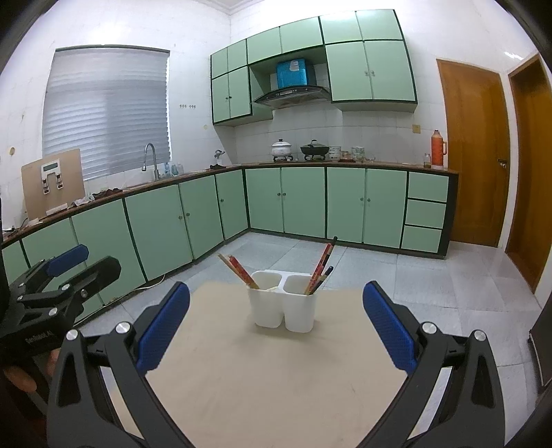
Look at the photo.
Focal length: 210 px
> As seen in the photo, which lies farther from the camera: the surface at (113,244) or the surface at (248,69)?
surface at (248,69)
> What's the depth to the surface at (247,353)? Measure in millimetres. Roughly is fine.
391
> So how much further back is the surface at (273,186) than the surface at (304,367), then? Measure in millimetres. Roughly is fine.
1806
> How far back from the lens is the surface at (166,316)? Measure in millimetres. Roughly is fine.
87
> Compute the depth of the surface at (412,287) in camera coordinates. Measure in millimetres. Roughly is fine.
1237
